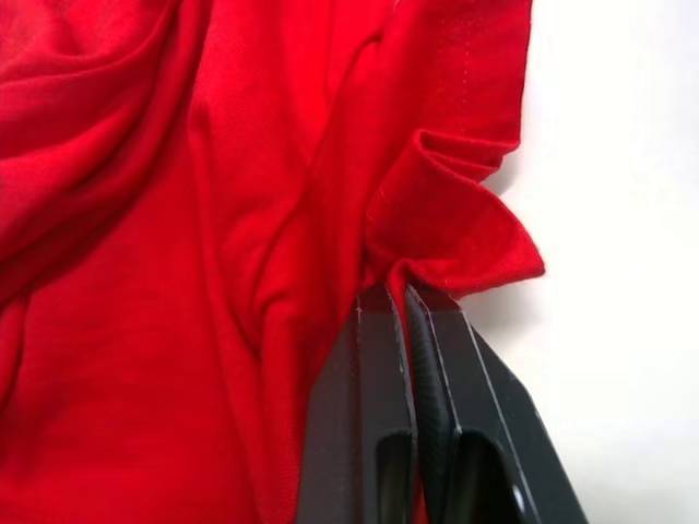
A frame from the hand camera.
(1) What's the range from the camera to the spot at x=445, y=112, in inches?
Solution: 3.8 in
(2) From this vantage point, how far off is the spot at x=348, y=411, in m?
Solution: 0.061 m
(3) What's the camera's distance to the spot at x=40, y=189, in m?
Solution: 0.096 m
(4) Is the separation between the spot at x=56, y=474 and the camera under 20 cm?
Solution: yes
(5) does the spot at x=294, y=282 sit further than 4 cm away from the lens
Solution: yes
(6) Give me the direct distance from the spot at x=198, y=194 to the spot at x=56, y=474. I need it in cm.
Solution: 7.1 cm
